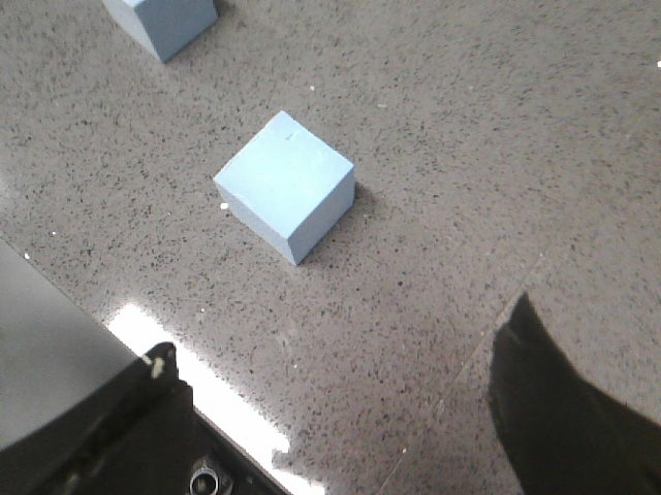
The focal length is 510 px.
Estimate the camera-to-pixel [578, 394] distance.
8.5 cm
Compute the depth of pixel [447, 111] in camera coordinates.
37.6 cm
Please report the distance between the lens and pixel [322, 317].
32.9 cm
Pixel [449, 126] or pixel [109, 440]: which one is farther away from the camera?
pixel [449, 126]
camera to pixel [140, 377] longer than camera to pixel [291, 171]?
no
